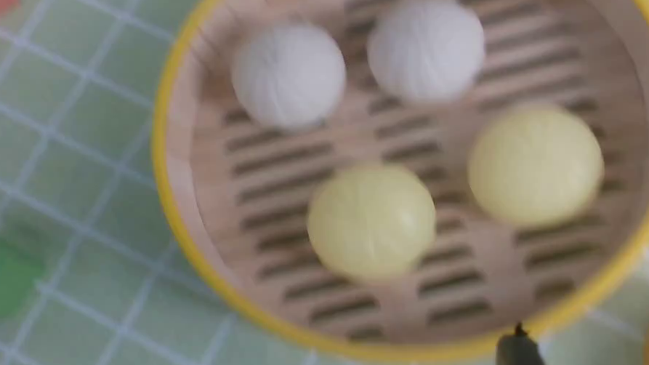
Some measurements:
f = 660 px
the yellow bun at x=371, y=209 width (real) (cm): 6
